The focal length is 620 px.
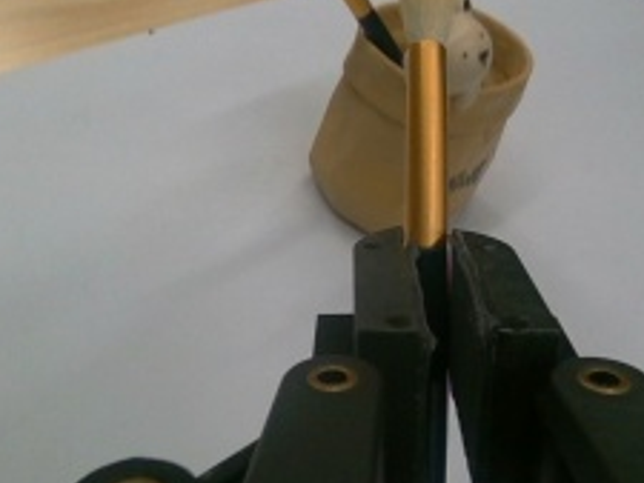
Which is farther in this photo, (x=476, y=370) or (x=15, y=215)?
(x=15, y=215)

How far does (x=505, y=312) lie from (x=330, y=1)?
37.8 cm

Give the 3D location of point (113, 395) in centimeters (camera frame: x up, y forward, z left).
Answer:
(-5.2, 20.9, 6.9)

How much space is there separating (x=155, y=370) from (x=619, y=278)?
0.710ft

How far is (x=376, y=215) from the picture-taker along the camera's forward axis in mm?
264

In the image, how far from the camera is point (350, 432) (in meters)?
0.062

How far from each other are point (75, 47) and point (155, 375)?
0.231 m

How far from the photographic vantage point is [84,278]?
238 mm

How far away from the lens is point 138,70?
0.329m

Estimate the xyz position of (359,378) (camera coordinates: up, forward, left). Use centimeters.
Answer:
(-1.6, 7.1, -0.4)

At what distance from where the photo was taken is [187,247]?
0.257 metres

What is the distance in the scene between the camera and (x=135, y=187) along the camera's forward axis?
0.274 metres

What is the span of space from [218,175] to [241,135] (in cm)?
3.2

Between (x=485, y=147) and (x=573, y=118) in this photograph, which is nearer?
(x=485, y=147)

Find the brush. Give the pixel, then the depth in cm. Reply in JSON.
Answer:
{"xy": [422, 150], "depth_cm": 11.1}

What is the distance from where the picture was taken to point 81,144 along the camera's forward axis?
28.6cm

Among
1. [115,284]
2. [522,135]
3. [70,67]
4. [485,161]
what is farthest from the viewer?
[522,135]

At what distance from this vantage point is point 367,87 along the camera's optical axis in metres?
0.238
